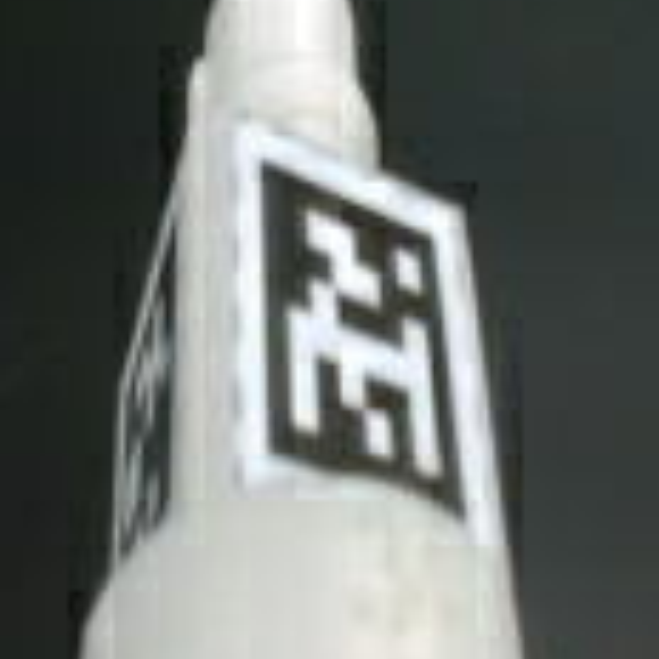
The scene depth at pixel (587, 514) is 20.8 centimetres.
Pixel (587, 514) lies at a distance from pixel (576, 497) of about 0.3 centimetres.
The actual distance between pixel (99, 281) and pixel (76, 406) is close to 2.3 centimetres.
Looking through the camera, pixel (99, 281) is about 21.6 centimetres away.
A straight line from pixel (19, 99) to pixel (633, 286) would be 16.5 centimetres long.
